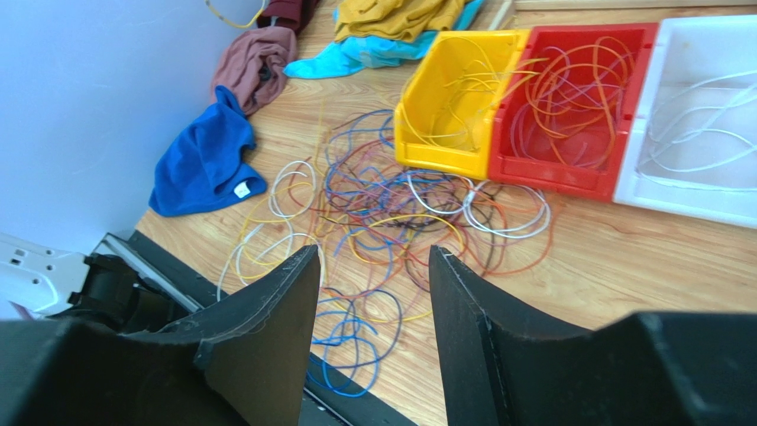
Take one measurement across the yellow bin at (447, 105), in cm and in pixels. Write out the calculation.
True span ≈ 18.2 cm
Edge pixels: (433, 169), (474, 31)
Span in the image = sqrt((474 - 433)^2 + (169 - 31)^2) = 144 px
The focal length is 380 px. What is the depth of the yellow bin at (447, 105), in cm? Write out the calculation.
Distance = focal length * true span / span in the image = 380 * 18.2 / 144 = 48.0 cm
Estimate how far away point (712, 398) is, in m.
0.030
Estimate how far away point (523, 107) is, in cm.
41.6
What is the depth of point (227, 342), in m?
0.061
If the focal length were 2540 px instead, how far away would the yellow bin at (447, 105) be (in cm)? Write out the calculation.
Distance = focal length * true span / span in the image = 2540 * 18.2 / 144 = 321.0 cm
